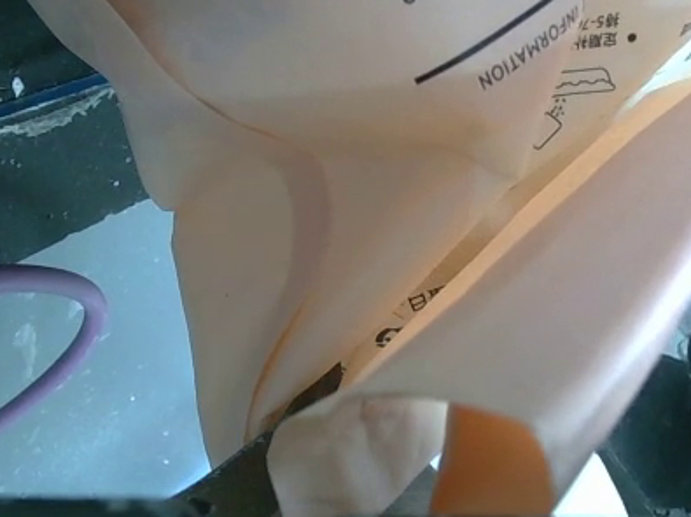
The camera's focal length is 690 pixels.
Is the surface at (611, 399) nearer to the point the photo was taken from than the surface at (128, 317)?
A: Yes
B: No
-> A
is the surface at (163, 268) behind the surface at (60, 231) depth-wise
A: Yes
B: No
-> A
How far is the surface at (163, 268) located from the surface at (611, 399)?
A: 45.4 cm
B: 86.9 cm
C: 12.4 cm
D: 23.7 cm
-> D
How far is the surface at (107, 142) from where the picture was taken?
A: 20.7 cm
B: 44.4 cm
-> A
